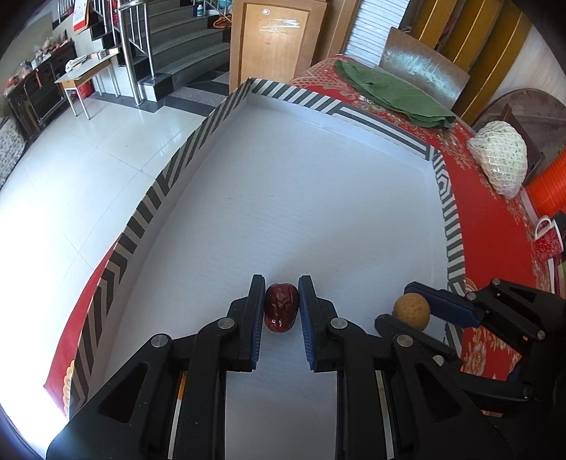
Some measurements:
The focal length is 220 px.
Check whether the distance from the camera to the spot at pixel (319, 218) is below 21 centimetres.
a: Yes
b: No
a: Yes
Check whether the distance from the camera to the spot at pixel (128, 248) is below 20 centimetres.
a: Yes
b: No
a: Yes
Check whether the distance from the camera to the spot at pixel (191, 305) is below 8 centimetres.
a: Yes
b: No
b: No
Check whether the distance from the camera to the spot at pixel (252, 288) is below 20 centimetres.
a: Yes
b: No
a: Yes
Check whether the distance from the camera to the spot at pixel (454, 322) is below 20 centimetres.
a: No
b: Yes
b: Yes
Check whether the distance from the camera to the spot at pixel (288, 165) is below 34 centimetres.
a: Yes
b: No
a: Yes
